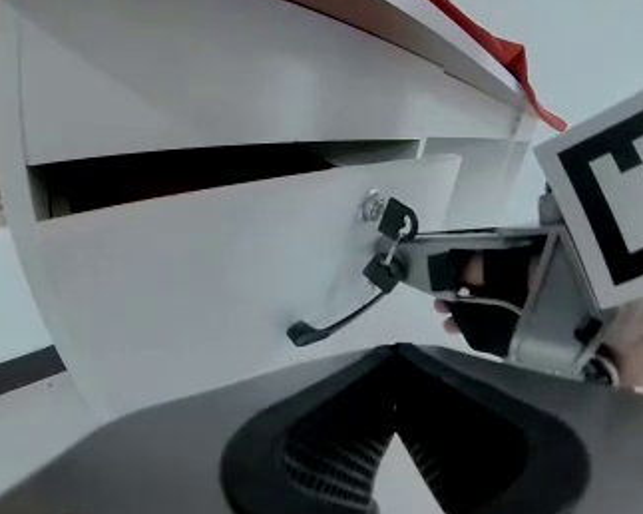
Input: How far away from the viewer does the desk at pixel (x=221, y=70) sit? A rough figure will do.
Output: about 12 cm
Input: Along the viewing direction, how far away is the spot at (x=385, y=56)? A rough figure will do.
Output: about 19 cm
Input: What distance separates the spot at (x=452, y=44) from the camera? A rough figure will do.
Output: about 14 cm
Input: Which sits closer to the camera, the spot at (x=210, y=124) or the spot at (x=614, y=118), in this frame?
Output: the spot at (x=614, y=118)
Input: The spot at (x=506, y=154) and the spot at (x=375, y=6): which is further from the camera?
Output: the spot at (x=506, y=154)
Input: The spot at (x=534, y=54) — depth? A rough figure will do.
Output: about 86 cm
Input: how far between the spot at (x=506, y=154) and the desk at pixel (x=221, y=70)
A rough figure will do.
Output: about 76 cm
